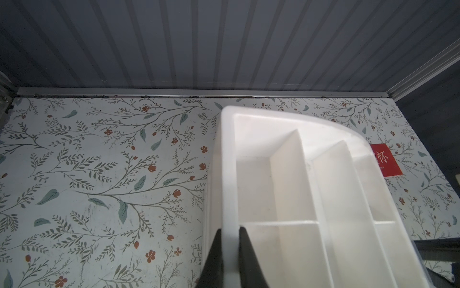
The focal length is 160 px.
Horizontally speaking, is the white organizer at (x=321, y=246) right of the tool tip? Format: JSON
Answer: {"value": true}
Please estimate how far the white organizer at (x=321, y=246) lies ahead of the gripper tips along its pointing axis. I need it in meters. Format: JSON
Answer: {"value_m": 0.015}
